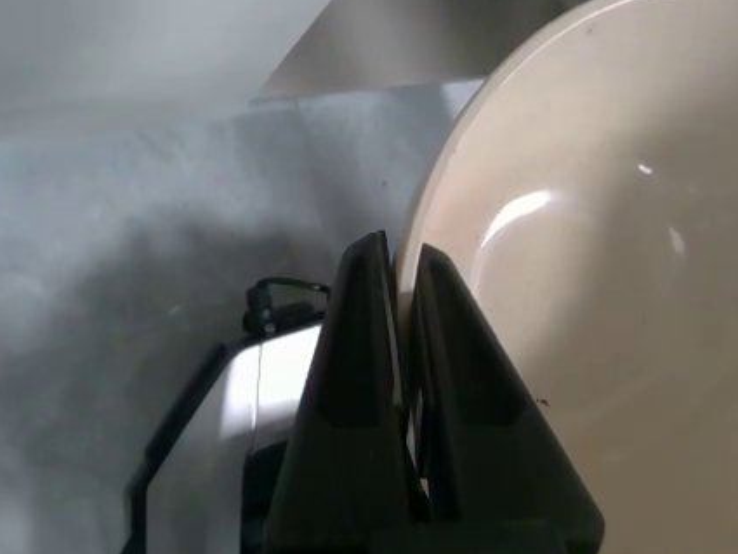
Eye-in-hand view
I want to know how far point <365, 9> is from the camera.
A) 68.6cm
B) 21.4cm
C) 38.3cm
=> A
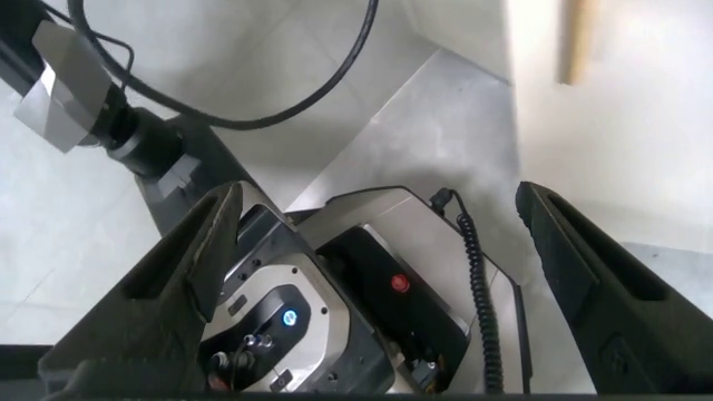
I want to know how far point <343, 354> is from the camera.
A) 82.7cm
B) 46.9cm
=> B
